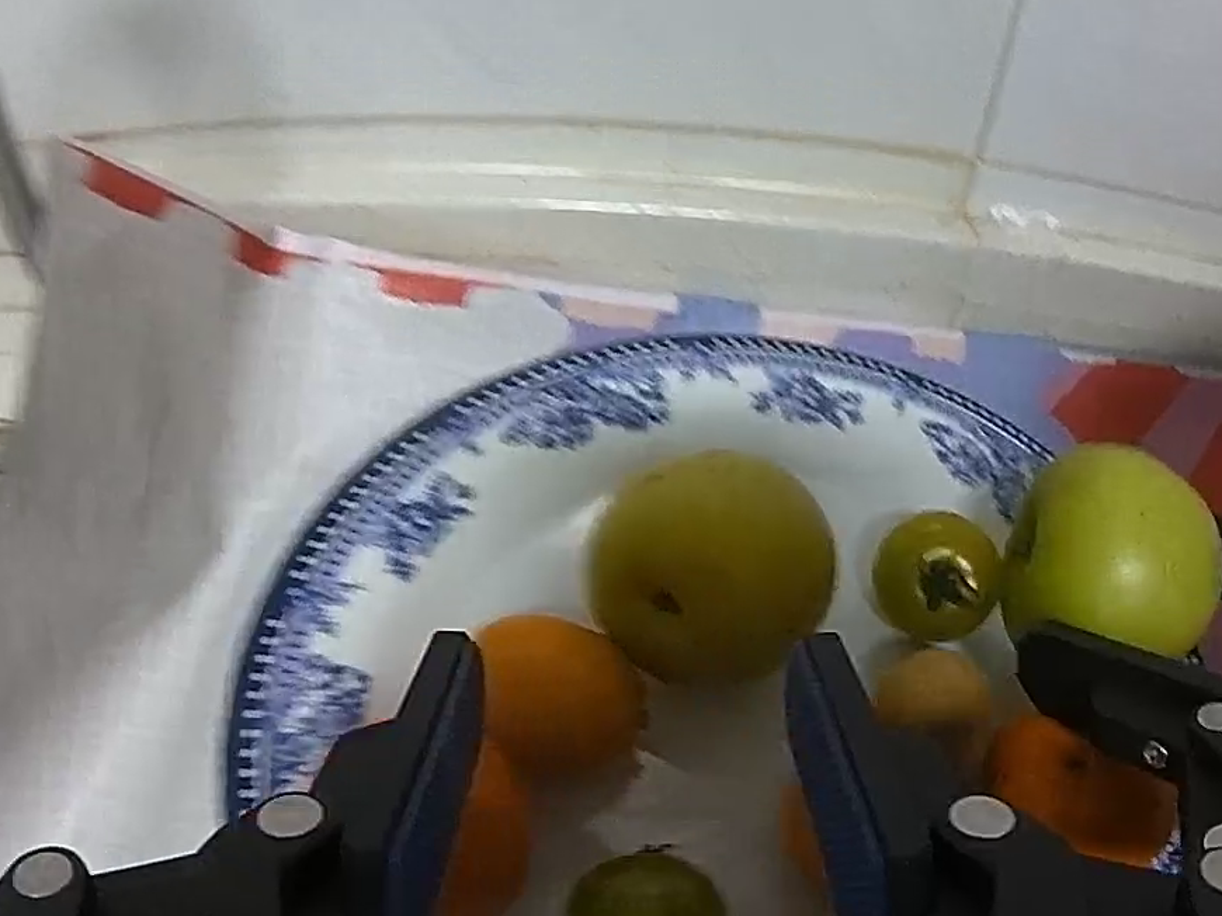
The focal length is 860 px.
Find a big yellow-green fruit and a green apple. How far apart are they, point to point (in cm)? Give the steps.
Big yellow-green fruit: at (712, 564), depth ≈ 15.4 cm
Green apple: at (1115, 548), depth ≈ 13.9 cm
Offset in the image plane ≈ 7.4 cm
Depth offset = 15.4 - 13.9 = 1.5 cm
Total distance = sqrt(offset in the image plane^2 + depth offset^2) = sqrt(7.4^2 + 1.5^2) = 7.6 cm
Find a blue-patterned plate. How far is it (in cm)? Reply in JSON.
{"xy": [420, 521], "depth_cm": 19.7}
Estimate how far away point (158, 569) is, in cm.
18.4
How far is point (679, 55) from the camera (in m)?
0.210
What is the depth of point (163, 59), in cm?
21.1
